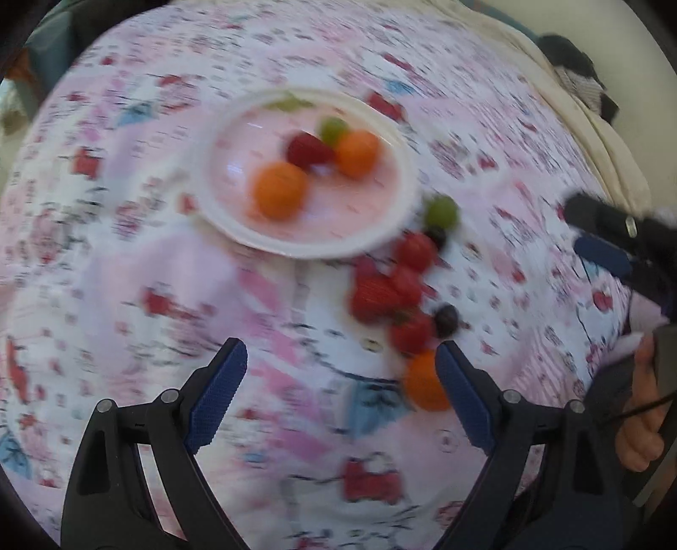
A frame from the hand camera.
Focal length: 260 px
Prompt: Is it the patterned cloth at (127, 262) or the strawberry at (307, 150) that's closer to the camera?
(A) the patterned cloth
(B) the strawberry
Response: A

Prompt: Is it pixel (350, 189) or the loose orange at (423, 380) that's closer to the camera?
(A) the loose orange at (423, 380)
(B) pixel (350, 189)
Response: A

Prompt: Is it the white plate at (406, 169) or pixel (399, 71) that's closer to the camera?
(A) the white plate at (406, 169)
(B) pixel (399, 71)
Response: A

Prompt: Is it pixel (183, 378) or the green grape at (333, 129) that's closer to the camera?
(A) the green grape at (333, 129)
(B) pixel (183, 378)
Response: B

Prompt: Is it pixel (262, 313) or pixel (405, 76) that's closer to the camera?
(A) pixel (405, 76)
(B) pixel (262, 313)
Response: B

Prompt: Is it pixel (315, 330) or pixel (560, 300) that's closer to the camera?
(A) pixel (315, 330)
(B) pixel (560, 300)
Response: A

